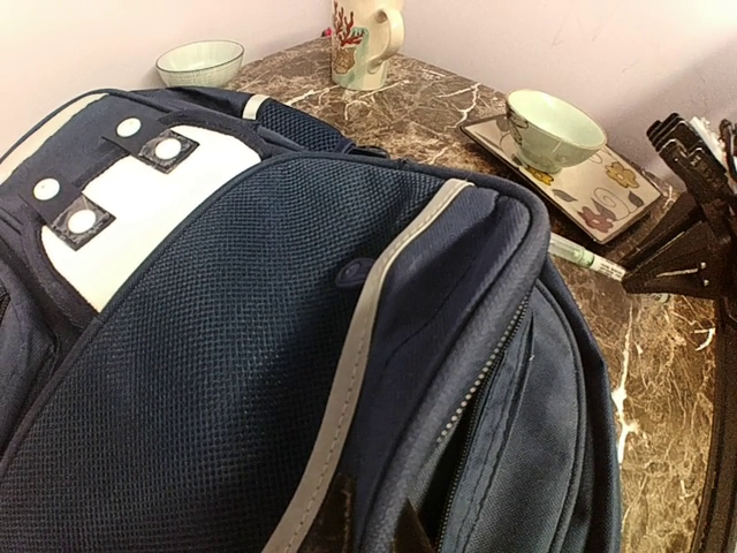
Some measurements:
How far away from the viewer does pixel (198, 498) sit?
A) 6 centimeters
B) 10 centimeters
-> B
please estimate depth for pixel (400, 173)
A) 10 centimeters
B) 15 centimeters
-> B
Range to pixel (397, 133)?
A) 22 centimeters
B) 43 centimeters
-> B
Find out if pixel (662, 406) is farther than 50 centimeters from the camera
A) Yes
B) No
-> B
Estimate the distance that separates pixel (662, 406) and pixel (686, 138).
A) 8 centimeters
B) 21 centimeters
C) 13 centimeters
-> B
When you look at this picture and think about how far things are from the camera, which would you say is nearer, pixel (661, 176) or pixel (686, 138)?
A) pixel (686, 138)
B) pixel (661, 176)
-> A
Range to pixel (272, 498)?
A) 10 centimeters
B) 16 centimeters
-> A
